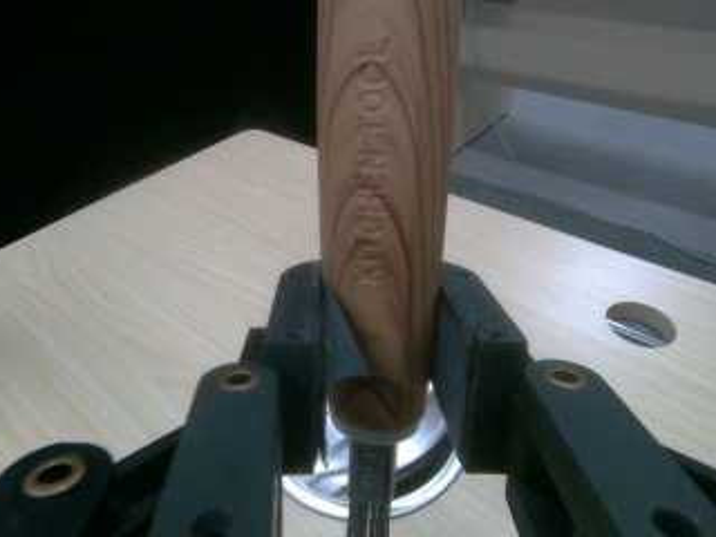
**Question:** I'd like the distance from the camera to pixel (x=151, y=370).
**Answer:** 14 in

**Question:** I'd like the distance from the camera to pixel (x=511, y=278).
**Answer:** 17 in

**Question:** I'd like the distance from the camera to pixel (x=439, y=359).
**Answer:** 4 in

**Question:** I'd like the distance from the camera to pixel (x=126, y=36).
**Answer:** 44 in

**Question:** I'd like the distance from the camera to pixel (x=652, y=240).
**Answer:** 56 in

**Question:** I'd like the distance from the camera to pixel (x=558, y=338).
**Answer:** 15 in

